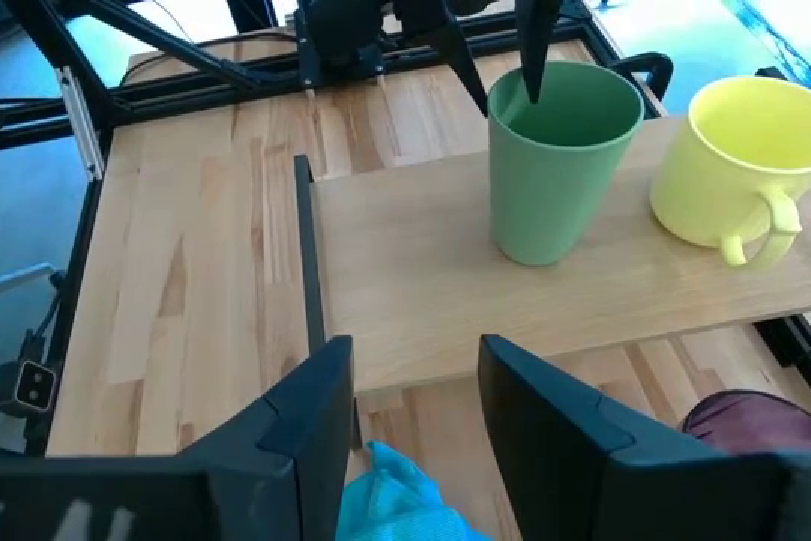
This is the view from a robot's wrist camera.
For a person facing the camera, which one is on their left, the yellow mug or the green cup?
Answer:
The yellow mug.
Which way should the gripper drift, left or right, to steer clear of the yellow mug?
Answer:
Left.
Hand placement for shoving the green cup away from the gripper: left or right side of it, from the camera's view?
Answer:
Left.
